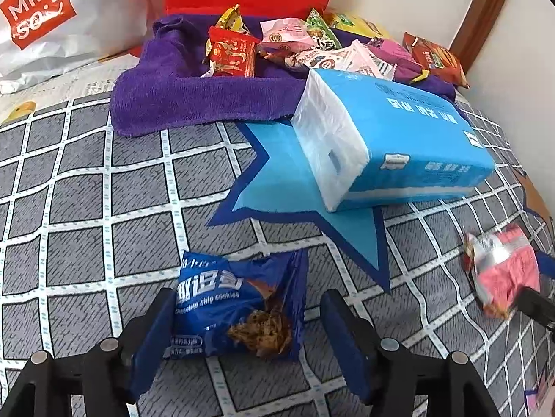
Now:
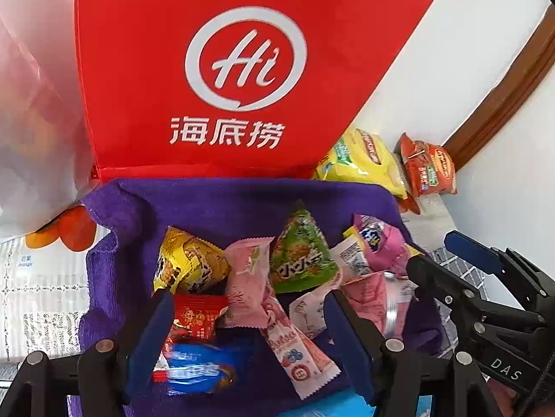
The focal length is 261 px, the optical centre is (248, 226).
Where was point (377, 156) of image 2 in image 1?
[378, 31]
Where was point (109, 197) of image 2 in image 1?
[174, 17]
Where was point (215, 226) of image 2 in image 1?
hidden
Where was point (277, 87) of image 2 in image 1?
out of view
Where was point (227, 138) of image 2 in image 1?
out of view
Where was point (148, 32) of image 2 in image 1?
out of view
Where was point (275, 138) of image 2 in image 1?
out of view
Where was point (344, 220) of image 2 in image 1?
hidden
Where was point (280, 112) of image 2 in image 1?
out of view
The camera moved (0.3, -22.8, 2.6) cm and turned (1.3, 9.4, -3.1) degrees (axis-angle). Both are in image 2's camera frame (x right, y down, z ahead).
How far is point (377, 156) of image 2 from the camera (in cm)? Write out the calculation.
Same point in image 1: (378, 31)
Lens distortion: too large to triangulate
Depth ≈ 34.7 cm
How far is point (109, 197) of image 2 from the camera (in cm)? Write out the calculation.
Same point in image 1: (174, 17)
Lens distortion: too large to triangulate
Depth ≈ 19.3 cm
